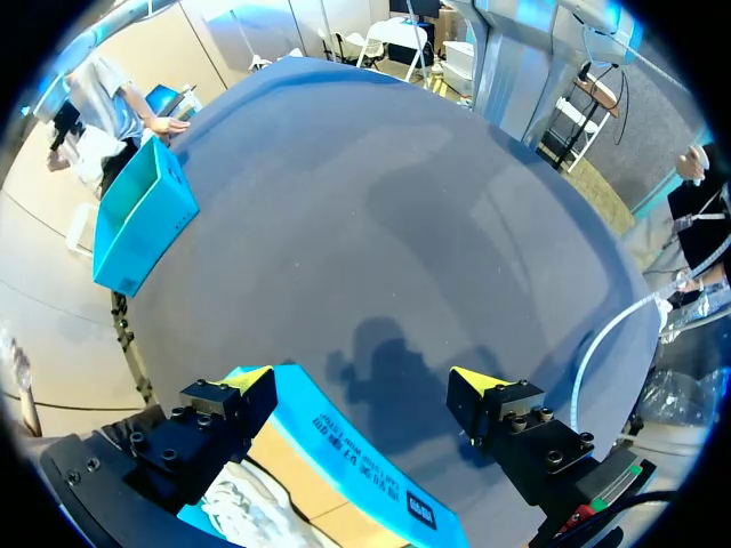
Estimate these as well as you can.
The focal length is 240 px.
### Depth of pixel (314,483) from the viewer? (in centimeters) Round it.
About 26 cm

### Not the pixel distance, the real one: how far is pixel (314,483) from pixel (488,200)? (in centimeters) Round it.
About 54 cm

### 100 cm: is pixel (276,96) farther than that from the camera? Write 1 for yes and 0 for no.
0

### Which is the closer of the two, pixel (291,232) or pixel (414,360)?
Pixel (414,360)

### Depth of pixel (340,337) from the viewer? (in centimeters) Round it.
About 33 cm

